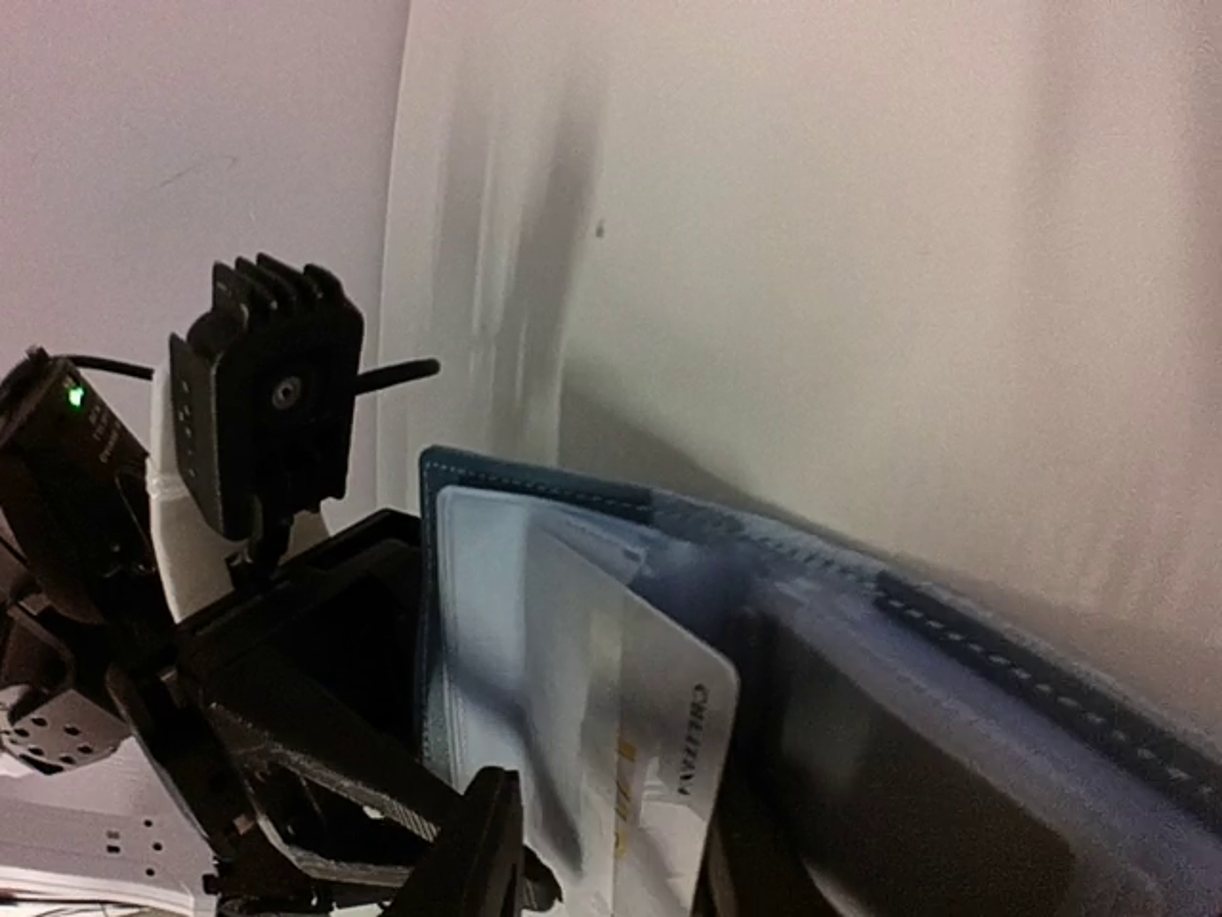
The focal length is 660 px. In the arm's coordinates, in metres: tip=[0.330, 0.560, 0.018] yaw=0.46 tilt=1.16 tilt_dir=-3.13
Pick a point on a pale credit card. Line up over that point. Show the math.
Pale credit card: pixel (650, 726)
Going straight down, the gripper lands at: (708, 760)
Error right in the picture ≈ 0.012 m (measured in the arm's xy plane; from this camera angle, the point appears left of the landing spot)
Error up in the picture ≈ 0.017 m
Picture right, in the arm's axes = (cos(yaw), sin(yaw)) = (cos(0.46), sin(0.46)) = (0.896, 0.444)
Picture up, in the arm's axes = (-sin(yaw), cos(yaw)) = (-0.444, 0.896)
Move = error right · picture right + error up · picture up = 0.012 · (0.896, 0.444) + 0.017 · (-0.444, 0.896) = (0.003, 0.021) m
Goal = tip + move = (0.330, 0.560) + (0.003, 0.021) = (0.333, 0.581) m
Distance to move = √(0.003² + 0.021²) = 0.021 m
Lined up before moving (within 0.02 m)? 0.021 ≥ 0.02, so no
